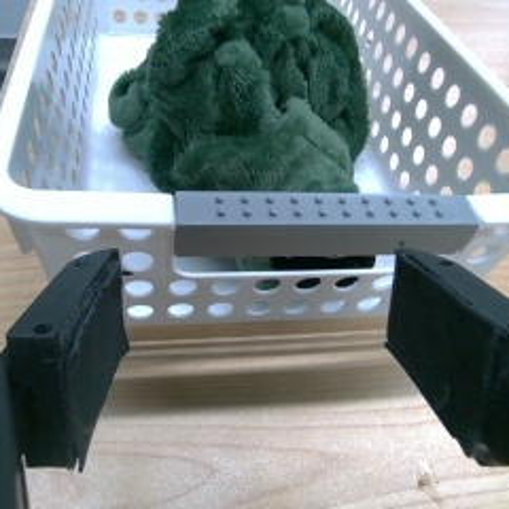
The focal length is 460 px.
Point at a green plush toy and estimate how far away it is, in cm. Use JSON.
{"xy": [238, 113], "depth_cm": 15.7}
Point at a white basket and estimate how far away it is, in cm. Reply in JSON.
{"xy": [461, 143], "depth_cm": 18.3}
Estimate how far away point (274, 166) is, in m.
0.155
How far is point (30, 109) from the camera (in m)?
0.146
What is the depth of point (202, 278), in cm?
14.7
